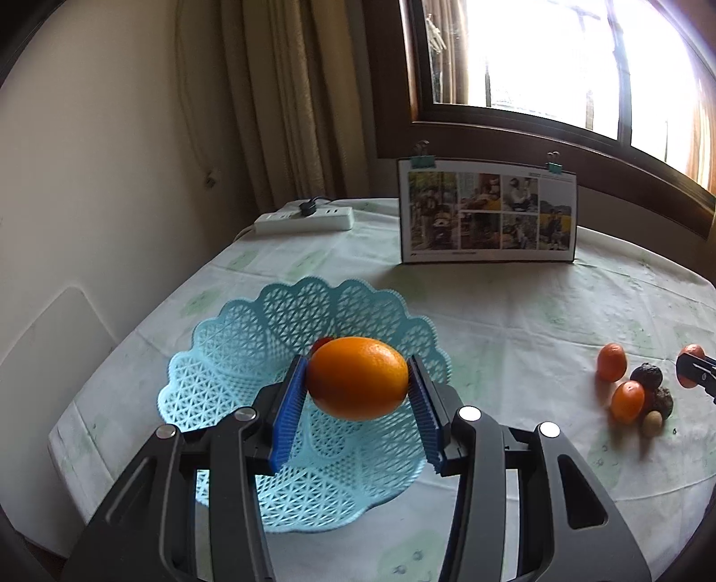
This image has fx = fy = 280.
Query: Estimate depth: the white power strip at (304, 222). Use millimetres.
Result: 480 mm.
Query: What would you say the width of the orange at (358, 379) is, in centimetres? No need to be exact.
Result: 4 cm.
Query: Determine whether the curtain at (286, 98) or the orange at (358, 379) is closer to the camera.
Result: The orange.
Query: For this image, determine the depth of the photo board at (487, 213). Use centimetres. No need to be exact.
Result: 34 cm.
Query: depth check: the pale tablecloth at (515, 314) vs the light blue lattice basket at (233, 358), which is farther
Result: The pale tablecloth.
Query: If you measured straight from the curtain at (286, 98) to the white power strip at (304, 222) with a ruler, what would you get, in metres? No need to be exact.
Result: 0.42 m.
